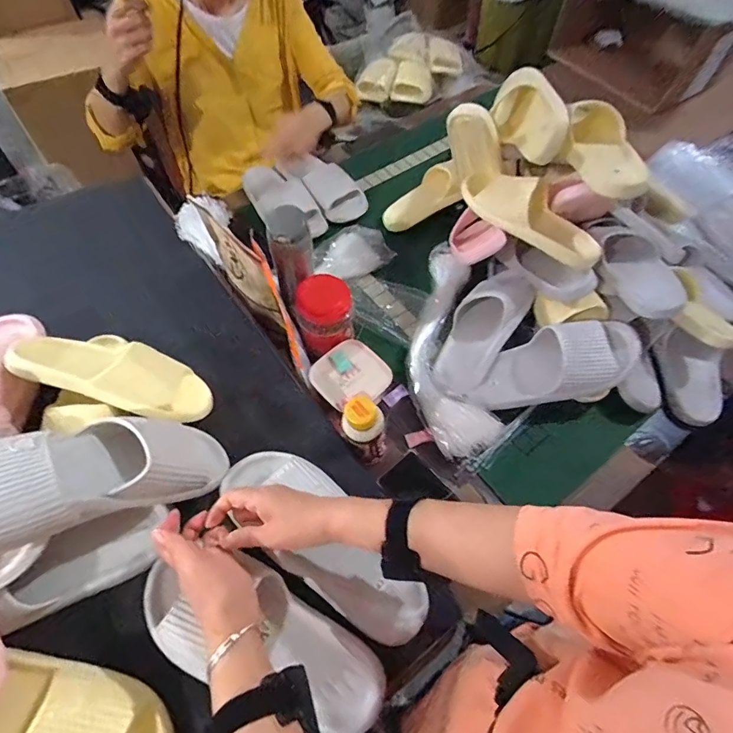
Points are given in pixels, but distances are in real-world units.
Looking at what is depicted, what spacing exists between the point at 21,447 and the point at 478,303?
649mm

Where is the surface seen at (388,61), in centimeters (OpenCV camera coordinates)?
(5.9, -84.1, 120.9)

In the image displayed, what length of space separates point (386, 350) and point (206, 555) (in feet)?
1.507

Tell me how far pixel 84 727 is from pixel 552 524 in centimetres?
45.5

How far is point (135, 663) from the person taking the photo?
0.497 metres

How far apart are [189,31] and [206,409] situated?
0.791 m

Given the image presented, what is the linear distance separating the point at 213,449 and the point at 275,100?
867mm

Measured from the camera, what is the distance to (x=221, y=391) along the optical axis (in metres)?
0.629

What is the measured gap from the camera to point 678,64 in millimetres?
993

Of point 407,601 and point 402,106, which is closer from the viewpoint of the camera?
point 407,601

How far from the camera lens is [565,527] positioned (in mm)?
321

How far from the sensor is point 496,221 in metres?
0.733

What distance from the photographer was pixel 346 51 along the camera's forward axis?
140.6 cm

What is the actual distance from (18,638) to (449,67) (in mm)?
1455

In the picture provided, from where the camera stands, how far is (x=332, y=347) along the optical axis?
0.736 m

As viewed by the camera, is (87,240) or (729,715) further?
(87,240)

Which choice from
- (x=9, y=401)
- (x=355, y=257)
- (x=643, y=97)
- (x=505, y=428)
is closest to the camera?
(x=9, y=401)

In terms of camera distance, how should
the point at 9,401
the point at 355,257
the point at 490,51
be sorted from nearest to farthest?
the point at 9,401
the point at 355,257
the point at 490,51

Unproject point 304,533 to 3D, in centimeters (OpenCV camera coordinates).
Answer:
(-5.9, 15.9, 41.7)

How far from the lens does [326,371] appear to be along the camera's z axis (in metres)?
0.708

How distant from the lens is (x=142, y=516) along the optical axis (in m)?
0.532

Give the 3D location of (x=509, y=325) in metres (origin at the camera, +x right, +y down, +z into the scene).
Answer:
(0.240, -0.069, 0.738)
